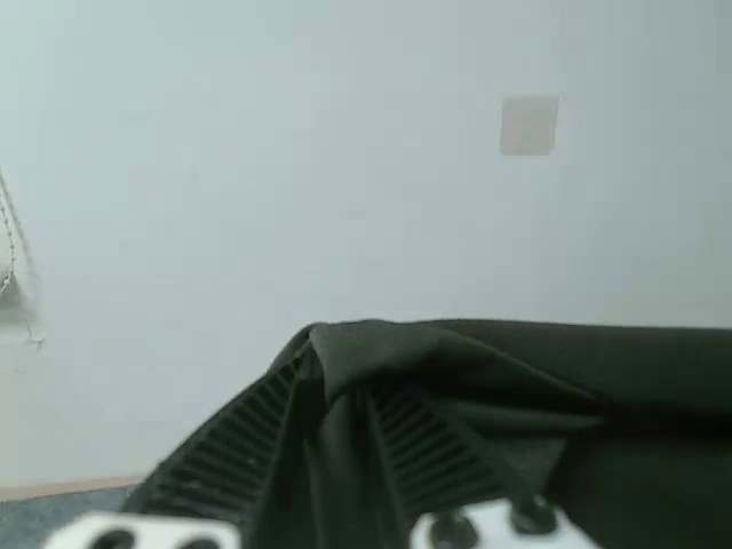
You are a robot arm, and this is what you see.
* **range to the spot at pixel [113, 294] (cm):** 53.9
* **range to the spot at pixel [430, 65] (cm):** 51.7
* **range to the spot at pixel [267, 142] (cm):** 52.0
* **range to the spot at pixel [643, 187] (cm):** 56.9
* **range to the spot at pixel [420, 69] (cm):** 51.7
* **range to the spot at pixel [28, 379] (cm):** 55.3
